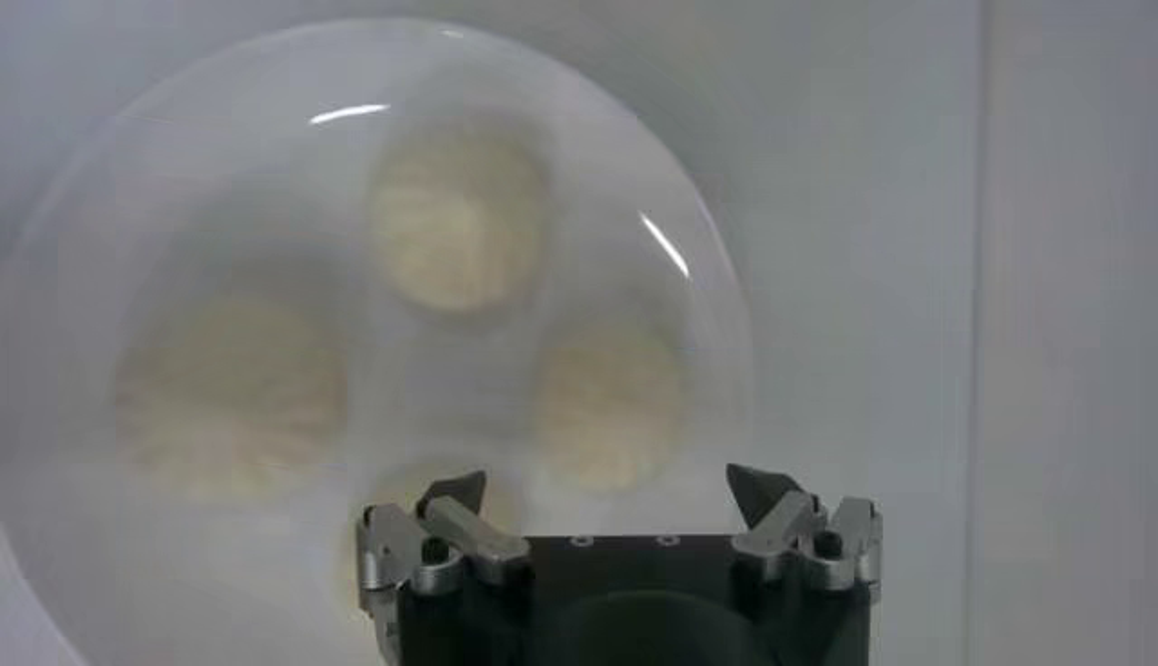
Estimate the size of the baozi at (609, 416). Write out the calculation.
Real span ~ 8.6 cm
Opposite edges: (609, 321), (609, 491)
Apparent span = 491 - 321 = 170 px
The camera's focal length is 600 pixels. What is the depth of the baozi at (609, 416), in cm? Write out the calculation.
Distance = focal length * real span / apparent span = 600 * 8.6 / 170 = 30.4 cm
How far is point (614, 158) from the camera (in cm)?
28.7
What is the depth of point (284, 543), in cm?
25.3
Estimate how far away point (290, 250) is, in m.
0.252
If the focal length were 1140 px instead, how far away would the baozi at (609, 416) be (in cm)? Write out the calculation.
Distance = focal length * real span / apparent span = 1140 * 8.6 / 170 = 57.7 cm
